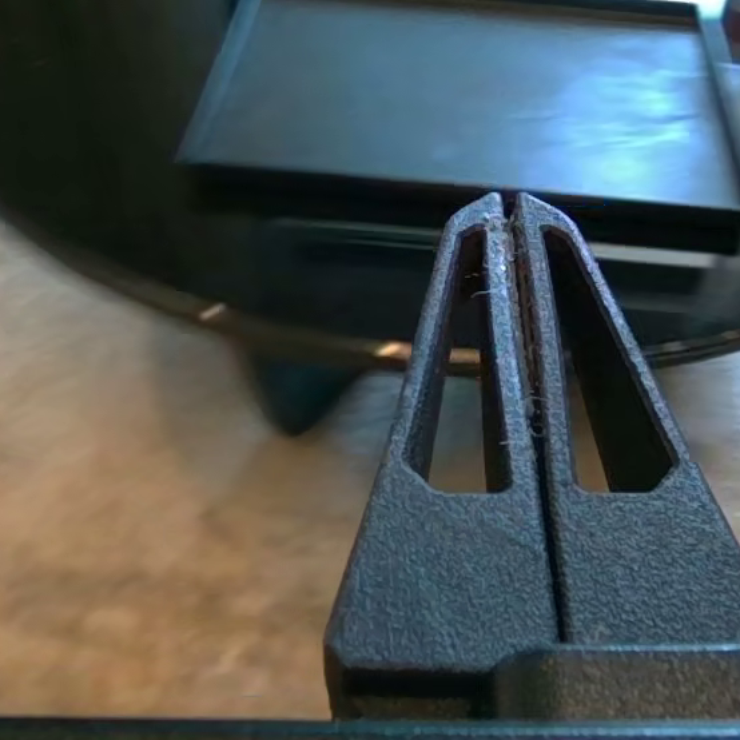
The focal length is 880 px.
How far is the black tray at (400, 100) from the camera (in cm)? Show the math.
Actual size ≈ 35.1 cm
Edge pixels: (206, 85), (732, 128)
Apparent size = √((732 − 206)² + (128 − 85)²) = 528 px
Depth = focal length × actual size ÷ apparent size = 880 × 35.1 ÷ 528 = 58.5 cm
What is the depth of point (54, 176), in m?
0.522
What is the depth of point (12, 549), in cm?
82.3
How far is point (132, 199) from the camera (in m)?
0.511
